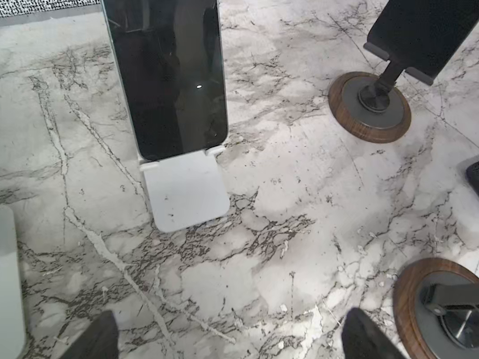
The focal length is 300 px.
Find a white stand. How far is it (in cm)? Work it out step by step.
Position in the image: (188, 192)
Edge pixels: (147, 200), (223, 182)
Size in the image = sqrt((223 - 147)**2 + (200 - 182)**2) = 78 px
Actual size ~ 6.8 cm
Depth = focal length * actual size / size in the image = 300 * 6.8 / 78 = 26.2 cm
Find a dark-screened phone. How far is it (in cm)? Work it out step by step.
Position in the image: (162, 34)
Edge pixels: (110, 36), (217, 12)
Size in the image = sqrt((217 - 110)**2 + (36 - 12)**2) = 110 px
Actual size ~ 6.9 cm
Depth = focal length * actual size / size in the image = 300 * 6.9 / 110 = 18.8 cm
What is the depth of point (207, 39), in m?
0.200
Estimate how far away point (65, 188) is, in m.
0.256
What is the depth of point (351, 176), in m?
0.294
